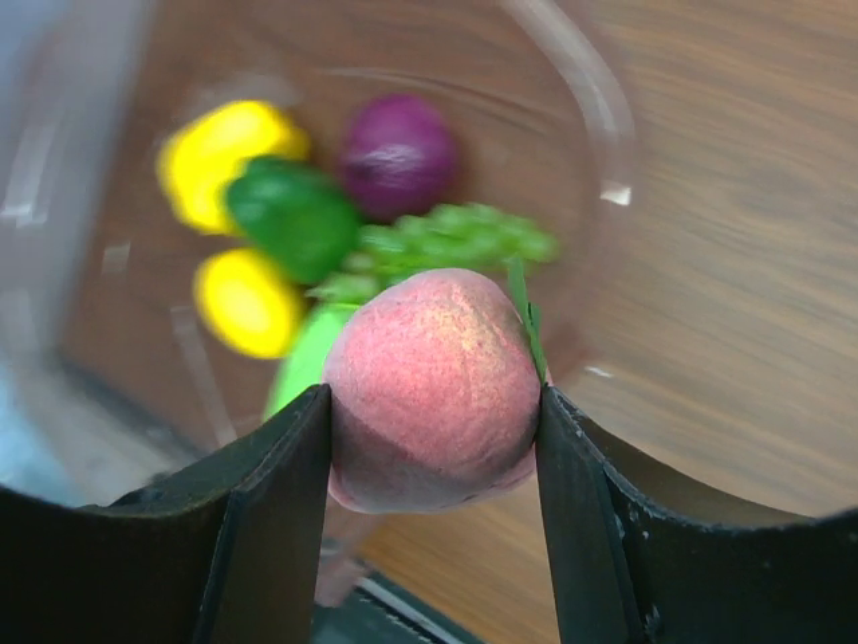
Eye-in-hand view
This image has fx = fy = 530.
Width-wise, the pink-red peach @ x=431, y=372 comes in at 5.3cm.
The distance between the lens and the pink-red peach @ x=431, y=372 is 12.7cm.
